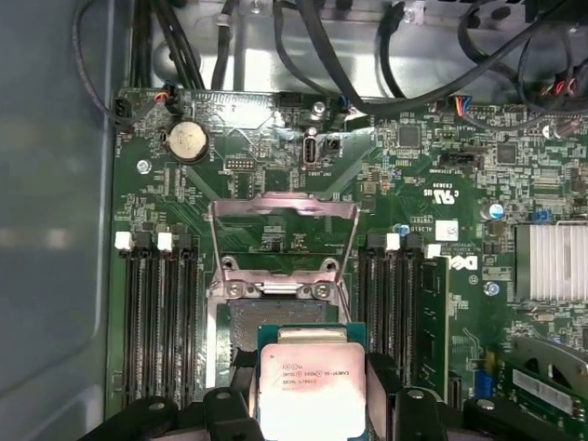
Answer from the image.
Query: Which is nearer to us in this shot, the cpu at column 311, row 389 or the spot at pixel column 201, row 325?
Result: The cpu at column 311, row 389.
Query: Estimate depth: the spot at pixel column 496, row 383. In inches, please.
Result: 7.5 inches.
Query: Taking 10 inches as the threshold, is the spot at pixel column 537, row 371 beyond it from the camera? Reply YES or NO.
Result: NO.
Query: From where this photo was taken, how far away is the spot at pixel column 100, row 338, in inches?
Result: 7.4 inches.
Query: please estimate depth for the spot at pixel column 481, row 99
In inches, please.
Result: 8.9 inches.
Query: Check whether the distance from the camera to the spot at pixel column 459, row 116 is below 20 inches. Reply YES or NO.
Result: YES.
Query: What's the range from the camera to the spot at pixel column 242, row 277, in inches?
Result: 7.7 inches.
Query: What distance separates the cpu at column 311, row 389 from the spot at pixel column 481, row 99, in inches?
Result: 7.7 inches.
